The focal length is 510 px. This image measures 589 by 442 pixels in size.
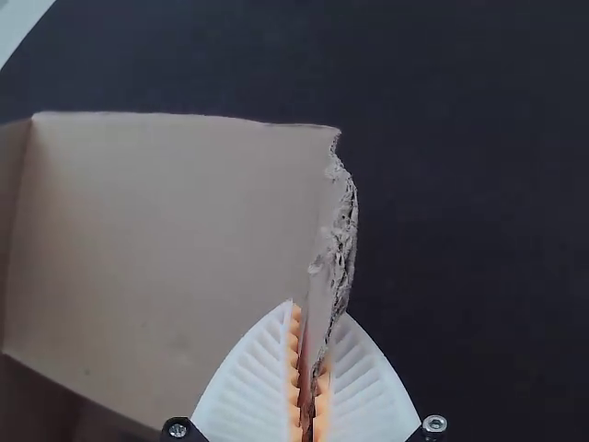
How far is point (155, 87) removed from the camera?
0.430m

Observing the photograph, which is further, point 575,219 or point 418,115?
point 418,115

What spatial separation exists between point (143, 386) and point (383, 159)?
22.0 centimetres

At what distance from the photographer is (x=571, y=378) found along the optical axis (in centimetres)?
23.3

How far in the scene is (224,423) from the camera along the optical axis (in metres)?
0.105

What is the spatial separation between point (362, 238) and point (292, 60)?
184 millimetres

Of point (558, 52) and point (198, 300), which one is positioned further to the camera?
point (558, 52)

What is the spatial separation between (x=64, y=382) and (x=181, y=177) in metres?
0.109

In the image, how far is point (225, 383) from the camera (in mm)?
116

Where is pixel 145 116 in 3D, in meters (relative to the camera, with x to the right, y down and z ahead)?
(-0.065, -0.048, 0.199)

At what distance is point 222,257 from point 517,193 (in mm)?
207

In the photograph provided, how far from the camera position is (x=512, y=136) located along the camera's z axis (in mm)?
322

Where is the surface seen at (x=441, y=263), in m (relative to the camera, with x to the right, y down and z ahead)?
(0.082, 0.019, 0.288)

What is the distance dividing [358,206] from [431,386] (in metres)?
0.124

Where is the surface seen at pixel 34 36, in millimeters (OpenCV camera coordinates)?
(-382, -280, 574)

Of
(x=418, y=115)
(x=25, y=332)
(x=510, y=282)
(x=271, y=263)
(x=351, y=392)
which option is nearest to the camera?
(x=351, y=392)

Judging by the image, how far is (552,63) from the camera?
0.350 m

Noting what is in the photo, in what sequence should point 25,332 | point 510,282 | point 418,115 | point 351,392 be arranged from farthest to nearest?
1. point 418,115
2. point 510,282
3. point 25,332
4. point 351,392

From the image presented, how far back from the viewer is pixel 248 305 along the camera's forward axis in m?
0.178

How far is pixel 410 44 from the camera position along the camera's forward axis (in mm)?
389

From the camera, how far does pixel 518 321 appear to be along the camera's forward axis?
259 mm

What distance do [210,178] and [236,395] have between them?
9.7 cm
